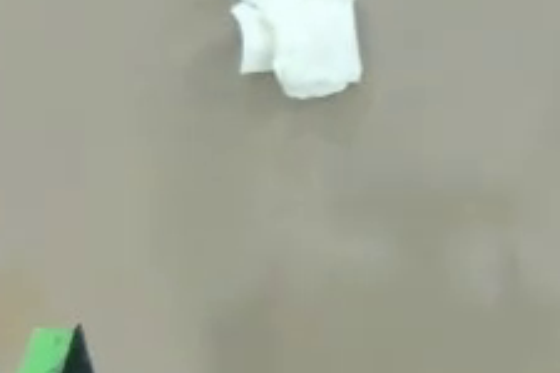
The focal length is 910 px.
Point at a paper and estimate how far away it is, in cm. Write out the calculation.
Position in the image: (294, 21)
Opposite edges: (240, 30), (354, 19)
Span in the image = sqrt((354 - 240)^2 + (30 - 19)^2) = 115 px
Physical span ≈ 5.0 cm
Distance = focal length * physical span / span in the image = 910 * 5.0 / 115 = 39.6 cm
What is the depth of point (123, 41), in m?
0.418
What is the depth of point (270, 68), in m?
0.405
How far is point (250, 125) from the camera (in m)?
0.406
